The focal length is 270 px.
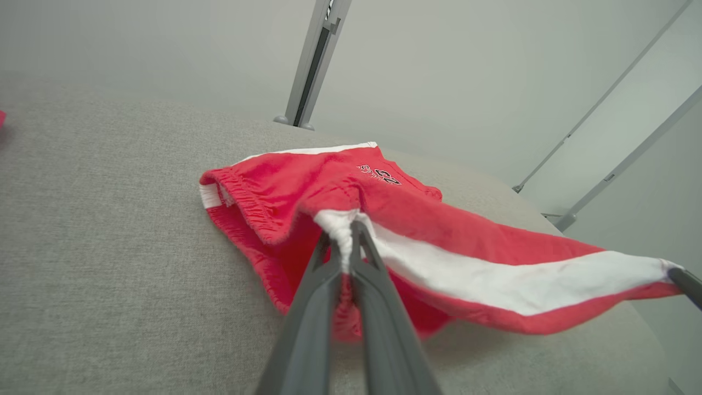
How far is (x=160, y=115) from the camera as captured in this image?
0.306 m

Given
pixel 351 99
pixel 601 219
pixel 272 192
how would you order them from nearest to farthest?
pixel 272 192, pixel 351 99, pixel 601 219

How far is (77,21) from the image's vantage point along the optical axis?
18.52 inches

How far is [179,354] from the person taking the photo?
0.145 m

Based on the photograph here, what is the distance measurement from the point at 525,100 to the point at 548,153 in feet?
1.232

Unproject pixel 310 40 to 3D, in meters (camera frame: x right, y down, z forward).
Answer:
(-0.096, -0.395, 0.624)

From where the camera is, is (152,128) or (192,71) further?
(192,71)

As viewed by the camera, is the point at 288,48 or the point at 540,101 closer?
the point at 288,48

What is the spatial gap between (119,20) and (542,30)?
103.9 cm

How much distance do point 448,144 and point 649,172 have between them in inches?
27.74

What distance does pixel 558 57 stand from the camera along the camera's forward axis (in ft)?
2.688

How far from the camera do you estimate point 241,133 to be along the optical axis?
339mm

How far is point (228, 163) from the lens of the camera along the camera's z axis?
276 mm

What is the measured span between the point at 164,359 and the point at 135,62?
0.664 meters

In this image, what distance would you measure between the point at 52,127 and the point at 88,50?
0.456 metres

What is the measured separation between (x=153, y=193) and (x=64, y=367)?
0.129 metres

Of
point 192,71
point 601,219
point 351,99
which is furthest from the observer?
point 601,219

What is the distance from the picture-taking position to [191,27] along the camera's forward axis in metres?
0.536

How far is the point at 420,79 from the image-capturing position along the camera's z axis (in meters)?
0.754

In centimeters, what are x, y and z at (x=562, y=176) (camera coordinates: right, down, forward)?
(90.3, -13.8, 112.7)

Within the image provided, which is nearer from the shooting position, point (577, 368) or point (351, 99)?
point (577, 368)

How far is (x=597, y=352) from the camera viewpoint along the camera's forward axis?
29.3cm

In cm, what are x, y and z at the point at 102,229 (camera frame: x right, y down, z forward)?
(-16.7, 1.3, 17.5)
